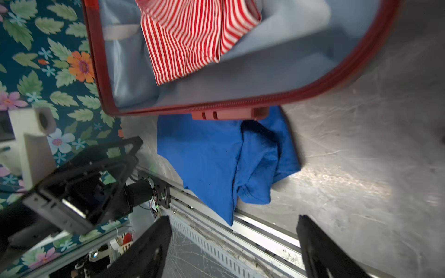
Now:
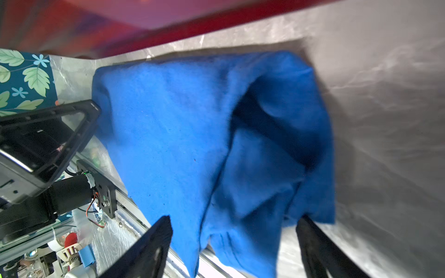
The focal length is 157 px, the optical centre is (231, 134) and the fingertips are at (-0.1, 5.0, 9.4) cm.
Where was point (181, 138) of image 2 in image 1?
[218, 141]
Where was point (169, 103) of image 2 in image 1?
[210, 125]
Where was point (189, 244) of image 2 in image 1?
[226, 200]
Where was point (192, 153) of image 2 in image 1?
[225, 147]
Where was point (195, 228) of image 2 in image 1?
[230, 187]
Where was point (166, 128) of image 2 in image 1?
[208, 137]
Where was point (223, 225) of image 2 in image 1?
[244, 179]
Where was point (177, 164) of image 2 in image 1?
[219, 156]
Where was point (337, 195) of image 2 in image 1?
[298, 156]
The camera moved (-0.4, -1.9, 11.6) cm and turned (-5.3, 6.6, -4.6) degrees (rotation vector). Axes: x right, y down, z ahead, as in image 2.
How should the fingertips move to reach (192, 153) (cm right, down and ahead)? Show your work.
In image 1: (225, 147)
Lens distortion: small
Without the rotation = (225, 147) rotated by (5.3, -6.6, 4.6) degrees = (206, 131)
Parallax in y = 131 - 153 = -22 px
Pixels from centre = 131 - 134 = -3 px
Depth = (focal length · move down - pixels from centre · move ahead) / parallax = (157 · (-1.9) - (-3) · 11.6) / (-22) = (-298.3 - (-34.8)) / (-22) = -263.5 / (-22) = 12.0 cm
Right of the camera ≈ -3.0 cm
Down from the camera ≈ 1.3 cm
From the fingertips = (right, down, depth) - fingertips = (-3.0, 1.3, 12.0) - (-0.1, 5.0, 9.4) = (-2.9, -3.7, 2.6) cm
Is that point where the fingertips would close? no
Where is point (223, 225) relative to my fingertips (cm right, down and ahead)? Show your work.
In image 1: (244, 179)
Lens distortion: small
Without the rotation = (244, 179) rotated by (5.3, -6.6, 4.6) degrees = (223, 164)
Parallax in y = 164 - 225 = -61 px
Pixels from centre = 164 - 134 = 30 px
Depth = (focal length · move down - pixels from centre · move ahead) / parallax = (157 · (-1.9) - 30 · 11.6) / (-61) = (-298.3 - 348) / (-61) = -646.3 / (-61) = 10.6 cm
Right of the camera ≈ -0.6 cm
Down from the camera ≈ 5.8 cm
From the fingertips = (right, down, depth) - fingertips = (-0.6, 5.8, 10.6) - (-0.1, 5.0, 9.4) = (-0.5, 0.8, 1.2) cm
Is that point where the fingertips would close? maybe
